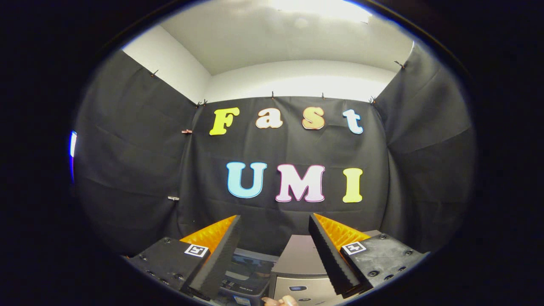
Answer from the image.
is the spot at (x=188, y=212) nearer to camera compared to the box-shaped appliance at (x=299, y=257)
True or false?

False

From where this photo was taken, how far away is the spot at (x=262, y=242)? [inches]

33.2 inches

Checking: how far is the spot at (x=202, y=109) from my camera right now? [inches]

51.4 inches

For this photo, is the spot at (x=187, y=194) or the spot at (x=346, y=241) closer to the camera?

The spot at (x=346, y=241)

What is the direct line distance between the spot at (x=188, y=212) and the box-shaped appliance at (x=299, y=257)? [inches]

42.3 inches

